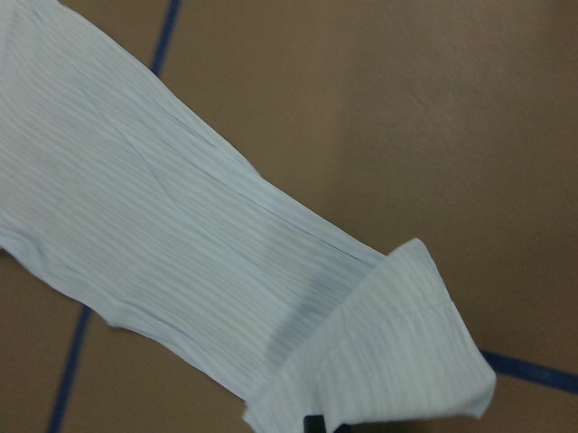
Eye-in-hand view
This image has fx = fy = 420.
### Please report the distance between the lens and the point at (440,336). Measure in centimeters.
approx. 19.7 cm

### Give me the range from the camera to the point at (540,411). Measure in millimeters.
approx. 215 mm

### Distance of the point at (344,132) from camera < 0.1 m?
no

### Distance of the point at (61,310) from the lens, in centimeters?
approx. 27.8 cm

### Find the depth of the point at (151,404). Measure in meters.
approx. 0.255 m

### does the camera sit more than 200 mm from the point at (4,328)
yes

